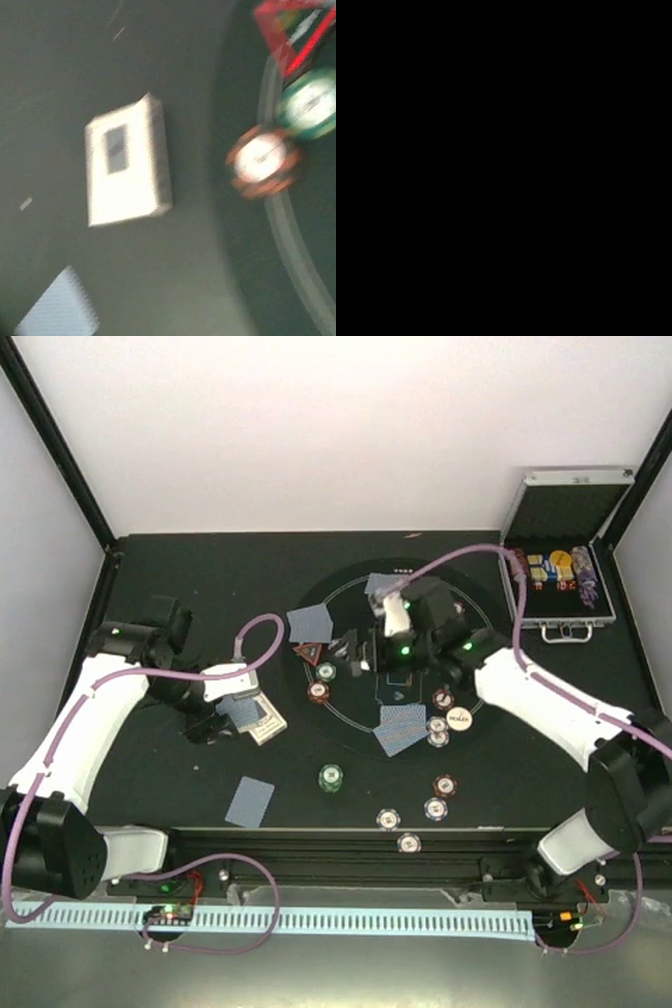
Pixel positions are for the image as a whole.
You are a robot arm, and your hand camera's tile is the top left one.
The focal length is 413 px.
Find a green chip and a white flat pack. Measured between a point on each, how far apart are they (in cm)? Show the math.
Green chip: at (317, 101), depth: about 25.5 cm
White flat pack: at (123, 161), depth: about 33.4 cm
Difference in the image plane: about 13.4 cm
Depth difference = 33.4 - 25.5 = 7.9 cm
Total distance = sqrt(difference in the image plane^2 + depth difference^2) = sqrt(13.4^2 + 7.9^2) = 15.6 cm
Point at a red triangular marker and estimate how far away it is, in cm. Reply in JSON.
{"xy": [298, 28], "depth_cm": 27.4}
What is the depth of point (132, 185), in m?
0.32
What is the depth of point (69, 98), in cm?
42.8
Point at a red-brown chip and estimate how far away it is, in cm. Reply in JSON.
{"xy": [265, 159], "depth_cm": 26.0}
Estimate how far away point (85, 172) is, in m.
0.39
